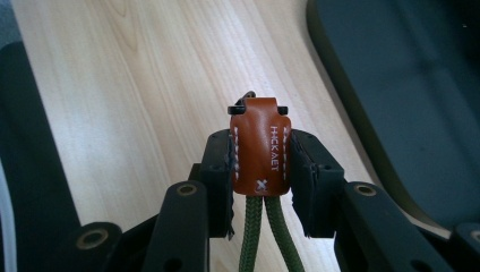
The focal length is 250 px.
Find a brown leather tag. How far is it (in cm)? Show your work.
Pixel: (260, 128)
Endpoints: (260, 98), (260, 195)
Apparent span = 195 - 98 = 97 px
True span ≈ 3.5 cm
Distance from the camera = focal length × true span / apparent span = 250 × 3.5 / 97 = 9.0 cm
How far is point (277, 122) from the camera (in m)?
0.086
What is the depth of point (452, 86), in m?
0.240
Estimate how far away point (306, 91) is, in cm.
23.8
